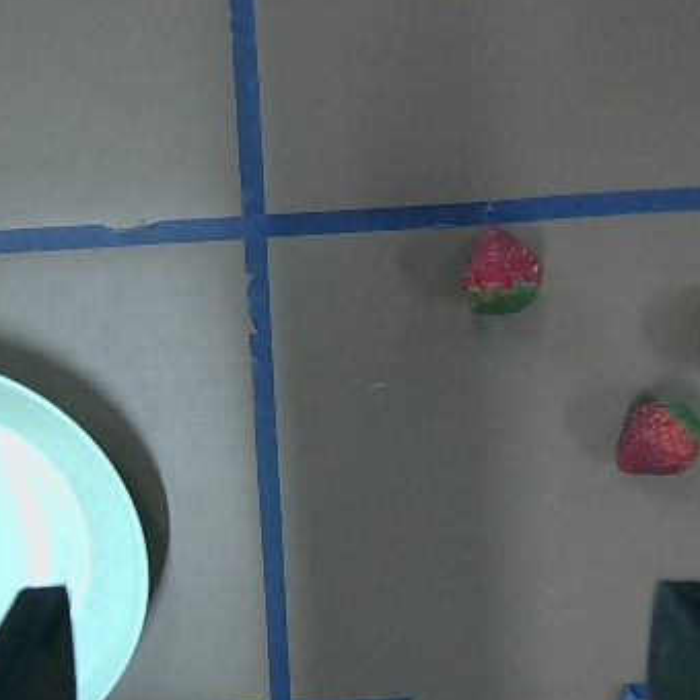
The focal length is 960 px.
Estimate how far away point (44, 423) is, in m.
0.410
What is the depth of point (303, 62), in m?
0.390
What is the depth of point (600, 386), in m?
0.427
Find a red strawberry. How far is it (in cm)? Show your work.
Position in the image: (505, 274)
Opposite edges: (489, 313), (518, 241)
Apparent span = sqrt((518 - 489)^2 + (313 - 241)^2) = 78 px
True span ≈ 3.2 cm
Depth = focal length * true span / apparent span = 960 * 3.2 / 78 = 39.4 cm
